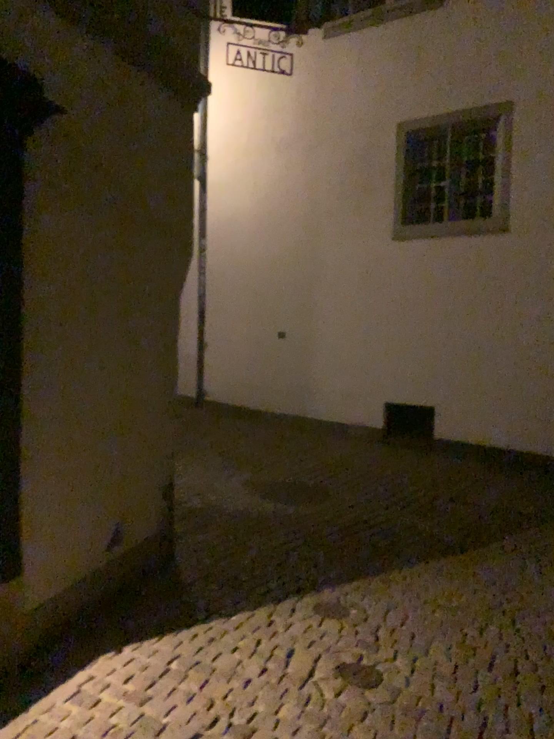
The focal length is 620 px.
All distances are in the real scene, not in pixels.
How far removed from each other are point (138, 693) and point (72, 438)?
1.13 metres

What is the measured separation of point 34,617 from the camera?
2717 millimetres

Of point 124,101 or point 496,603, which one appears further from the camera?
point 496,603

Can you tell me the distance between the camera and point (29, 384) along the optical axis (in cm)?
263

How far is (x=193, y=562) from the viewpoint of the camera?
3729 mm

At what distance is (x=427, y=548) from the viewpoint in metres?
4.18

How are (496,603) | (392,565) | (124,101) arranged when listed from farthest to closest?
(392,565) → (496,603) → (124,101)

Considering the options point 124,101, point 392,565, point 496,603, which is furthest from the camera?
point 392,565

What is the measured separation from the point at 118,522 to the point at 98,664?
81 centimetres

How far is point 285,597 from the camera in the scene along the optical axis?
11.0ft

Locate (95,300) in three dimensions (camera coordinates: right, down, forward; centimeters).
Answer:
(-88, -30, 303)

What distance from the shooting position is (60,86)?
8.83 ft

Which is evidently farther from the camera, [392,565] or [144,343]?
[392,565]

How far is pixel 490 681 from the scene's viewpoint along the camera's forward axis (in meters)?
2.70

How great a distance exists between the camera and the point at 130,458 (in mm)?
3410

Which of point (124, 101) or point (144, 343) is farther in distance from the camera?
point (144, 343)

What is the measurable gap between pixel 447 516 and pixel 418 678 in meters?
2.22

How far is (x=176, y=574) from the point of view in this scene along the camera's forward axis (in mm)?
3566

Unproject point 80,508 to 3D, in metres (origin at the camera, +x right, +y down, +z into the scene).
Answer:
(-0.94, 0.71, 2.99)

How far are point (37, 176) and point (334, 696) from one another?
2477mm

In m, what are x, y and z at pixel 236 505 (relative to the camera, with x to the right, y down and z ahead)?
(-0.30, 1.10, 4.76)

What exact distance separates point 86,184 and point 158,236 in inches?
26.7

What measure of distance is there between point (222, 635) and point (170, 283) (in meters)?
1.93
